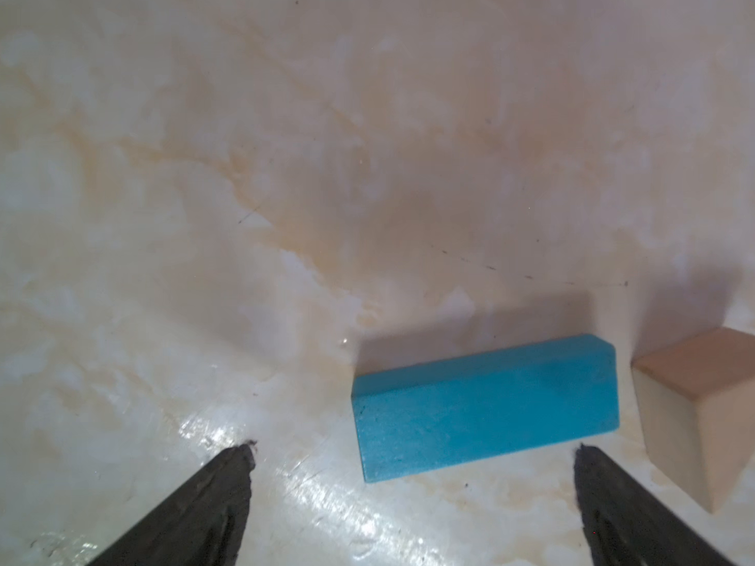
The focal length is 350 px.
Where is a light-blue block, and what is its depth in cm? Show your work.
Pixel: (441, 413)
Endpoints: (356, 430), (616, 381)
Size in pixels = √((616 − 356)² + (430 − 381)²) = 265 px
Physical size ≈ 8.8 cm
Depth = focal length × physical size ÷ size in pixels = 350 × 8.8 ÷ 265 = 11.6 cm
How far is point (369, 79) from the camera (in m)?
0.110
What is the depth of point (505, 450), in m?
0.117
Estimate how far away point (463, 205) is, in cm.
11.8
